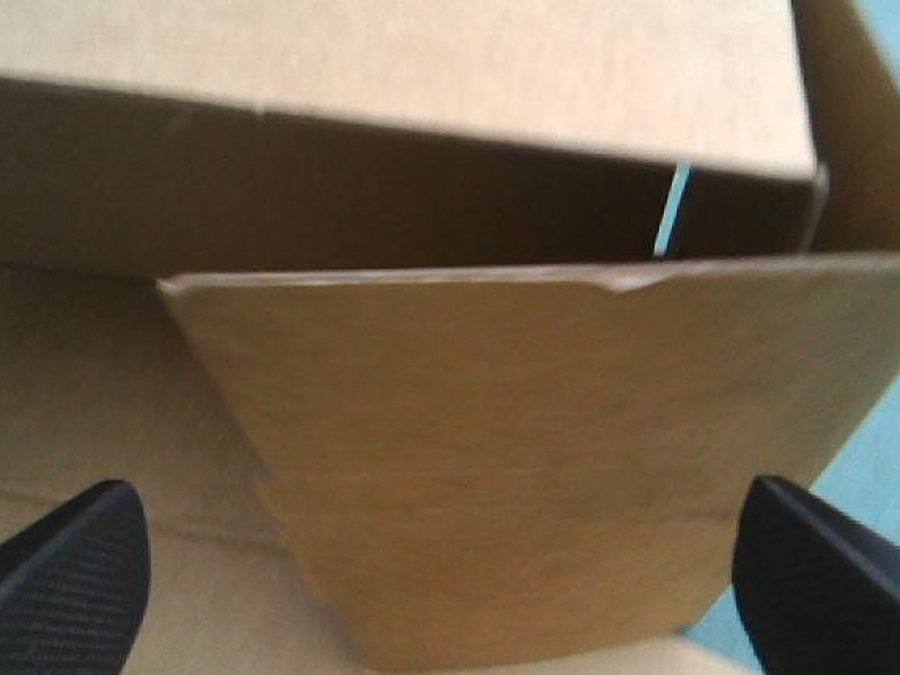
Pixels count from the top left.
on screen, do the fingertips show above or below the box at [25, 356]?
Below

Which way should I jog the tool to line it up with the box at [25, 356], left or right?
Left

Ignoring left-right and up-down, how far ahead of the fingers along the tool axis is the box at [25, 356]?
18.1 centimetres

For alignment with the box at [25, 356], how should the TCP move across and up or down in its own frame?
16.0 centimetres to the left and 4.6 centimetres down

